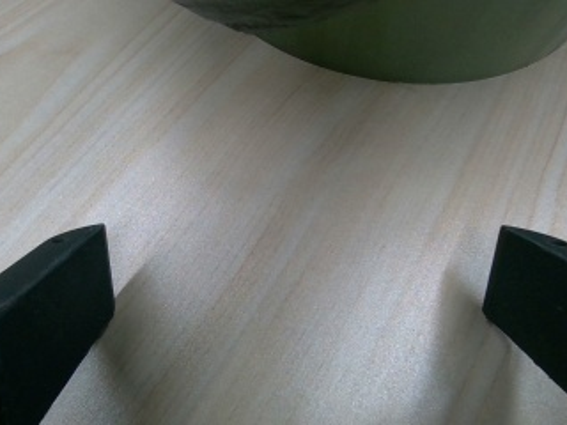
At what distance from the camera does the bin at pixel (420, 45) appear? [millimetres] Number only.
116
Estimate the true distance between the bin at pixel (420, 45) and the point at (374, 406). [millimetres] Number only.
100
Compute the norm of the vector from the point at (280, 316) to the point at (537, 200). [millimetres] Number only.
82
